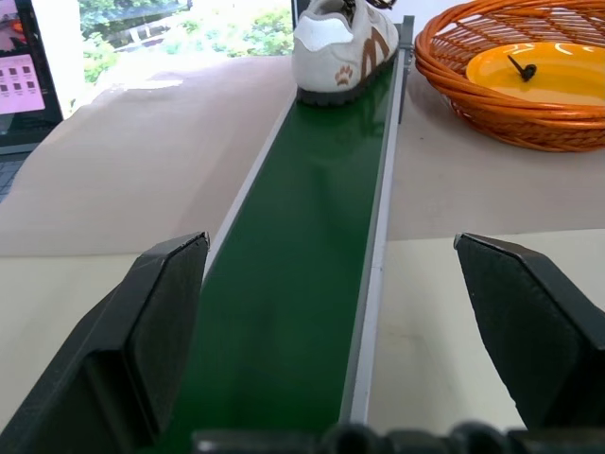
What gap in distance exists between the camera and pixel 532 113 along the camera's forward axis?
11.18 inches

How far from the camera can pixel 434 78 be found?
0.34 meters

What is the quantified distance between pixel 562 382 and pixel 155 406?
72 mm

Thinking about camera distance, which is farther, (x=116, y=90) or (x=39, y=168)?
(x=116, y=90)

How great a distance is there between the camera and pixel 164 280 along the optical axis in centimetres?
7.3

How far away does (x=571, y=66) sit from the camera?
40.7 cm

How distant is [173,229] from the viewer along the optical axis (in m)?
0.32

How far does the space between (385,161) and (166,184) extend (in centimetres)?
23.4

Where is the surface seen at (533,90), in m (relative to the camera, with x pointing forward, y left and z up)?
(0.395, -0.250, 0.149)

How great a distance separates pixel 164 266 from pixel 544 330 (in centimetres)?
7.4

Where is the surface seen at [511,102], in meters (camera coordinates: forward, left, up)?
(0.290, -0.166, 0.099)

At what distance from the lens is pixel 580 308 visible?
0.07 m

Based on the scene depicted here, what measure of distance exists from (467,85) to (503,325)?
28.6cm

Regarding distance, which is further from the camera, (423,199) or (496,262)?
(423,199)

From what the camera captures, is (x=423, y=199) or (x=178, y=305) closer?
(x=178, y=305)

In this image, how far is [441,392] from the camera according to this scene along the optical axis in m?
0.19

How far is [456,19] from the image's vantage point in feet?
1.41

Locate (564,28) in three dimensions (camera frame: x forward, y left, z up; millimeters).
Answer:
(439, -316, 239)

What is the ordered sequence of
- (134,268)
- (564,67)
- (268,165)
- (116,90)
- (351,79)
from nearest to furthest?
1. (134,268)
2. (268,165)
3. (351,79)
4. (564,67)
5. (116,90)

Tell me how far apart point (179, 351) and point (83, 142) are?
46.4 cm

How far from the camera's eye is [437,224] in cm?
28.6

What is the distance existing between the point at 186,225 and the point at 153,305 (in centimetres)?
26.5

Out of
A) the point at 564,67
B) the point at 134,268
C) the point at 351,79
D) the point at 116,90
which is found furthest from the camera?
the point at 116,90
